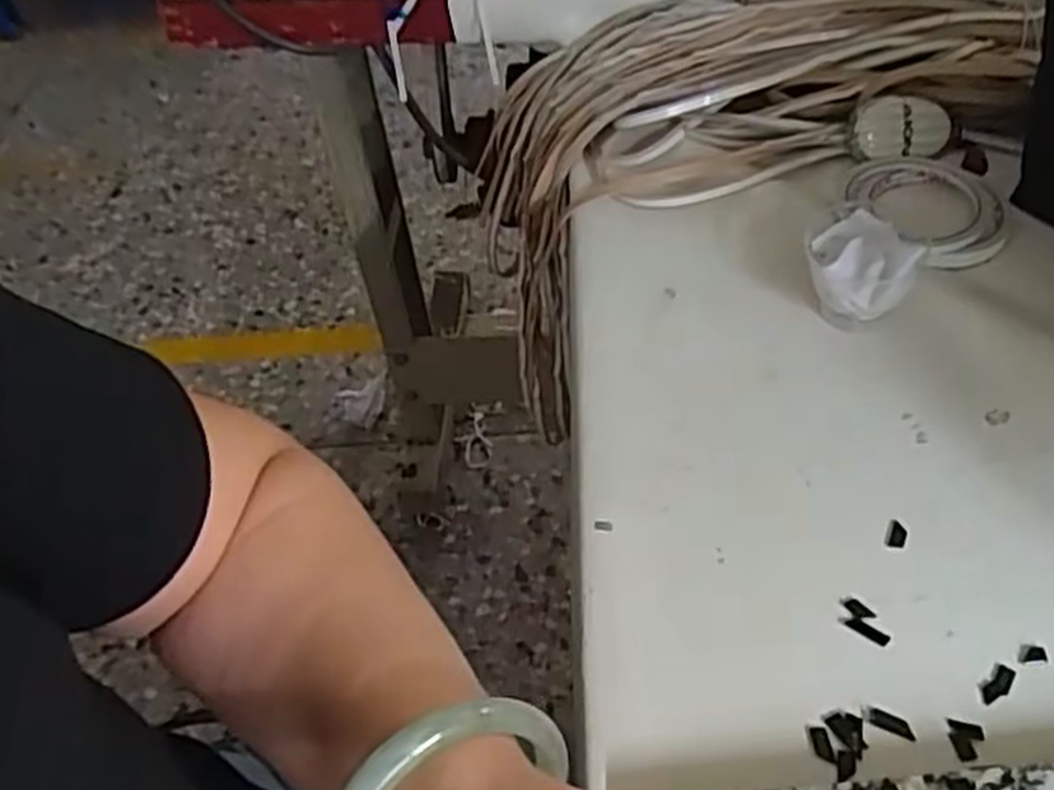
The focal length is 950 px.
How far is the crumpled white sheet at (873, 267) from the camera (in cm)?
50.8
